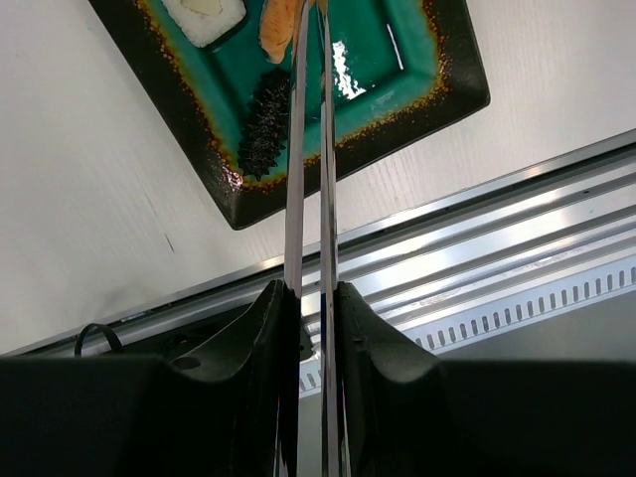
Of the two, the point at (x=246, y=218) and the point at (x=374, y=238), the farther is the point at (x=374, y=238).
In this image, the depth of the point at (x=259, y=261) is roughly 325 mm.
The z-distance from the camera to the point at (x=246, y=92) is 263 mm.
